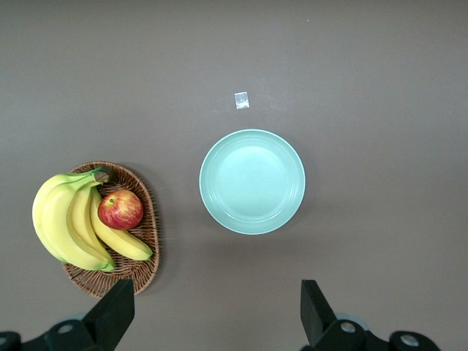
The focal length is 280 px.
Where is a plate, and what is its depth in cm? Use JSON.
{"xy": [252, 180], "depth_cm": 54.6}
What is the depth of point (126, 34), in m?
0.539
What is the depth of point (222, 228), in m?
0.566
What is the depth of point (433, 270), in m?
0.545
